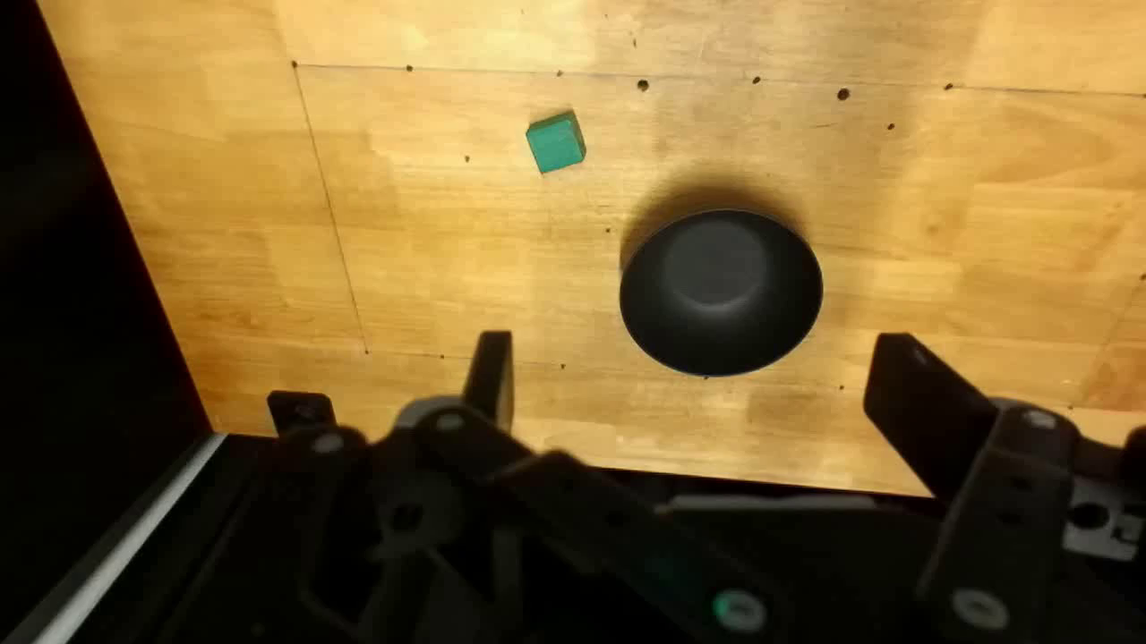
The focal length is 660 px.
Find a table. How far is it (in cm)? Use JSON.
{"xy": [985, 224], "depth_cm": 46.7}
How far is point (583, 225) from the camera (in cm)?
50.2
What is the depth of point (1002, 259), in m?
0.481
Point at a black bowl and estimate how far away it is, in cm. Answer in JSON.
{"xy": [722, 295], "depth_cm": 51.8}
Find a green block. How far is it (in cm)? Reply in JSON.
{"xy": [557, 143], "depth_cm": 44.8}
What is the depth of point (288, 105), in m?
0.477
